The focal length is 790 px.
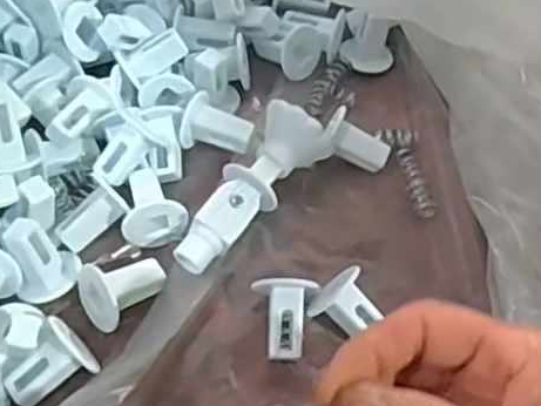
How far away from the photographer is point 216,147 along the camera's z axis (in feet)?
1.433

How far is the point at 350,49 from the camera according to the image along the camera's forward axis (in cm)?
47.9

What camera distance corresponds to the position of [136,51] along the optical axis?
443 millimetres

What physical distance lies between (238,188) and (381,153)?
8.7 cm

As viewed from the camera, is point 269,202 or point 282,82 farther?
point 282,82

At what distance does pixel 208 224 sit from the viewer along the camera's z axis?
1.265 ft

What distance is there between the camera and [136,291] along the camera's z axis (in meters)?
0.371

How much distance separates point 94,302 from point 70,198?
0.205 ft

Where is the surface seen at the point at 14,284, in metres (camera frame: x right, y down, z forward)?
(-0.123, 0.039, 0.377)

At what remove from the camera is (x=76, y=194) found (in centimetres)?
40.8

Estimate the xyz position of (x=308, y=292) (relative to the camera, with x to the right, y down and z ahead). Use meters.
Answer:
(0.018, 0.043, 0.379)

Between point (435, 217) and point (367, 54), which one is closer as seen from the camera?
point (435, 217)

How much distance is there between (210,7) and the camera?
459 millimetres

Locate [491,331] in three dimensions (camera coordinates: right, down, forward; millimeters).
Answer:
(72, 42, 260)

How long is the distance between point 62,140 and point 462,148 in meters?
0.209

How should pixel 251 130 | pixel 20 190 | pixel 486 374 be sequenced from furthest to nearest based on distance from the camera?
pixel 251 130 → pixel 20 190 → pixel 486 374

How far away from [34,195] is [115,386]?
0.099 metres

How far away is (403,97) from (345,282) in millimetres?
142

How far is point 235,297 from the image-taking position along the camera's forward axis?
1.309 ft

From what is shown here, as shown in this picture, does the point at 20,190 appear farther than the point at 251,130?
No

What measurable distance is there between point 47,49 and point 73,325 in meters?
0.161

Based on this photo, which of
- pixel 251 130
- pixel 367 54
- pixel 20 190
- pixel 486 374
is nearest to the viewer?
pixel 486 374

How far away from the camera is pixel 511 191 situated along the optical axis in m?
0.389
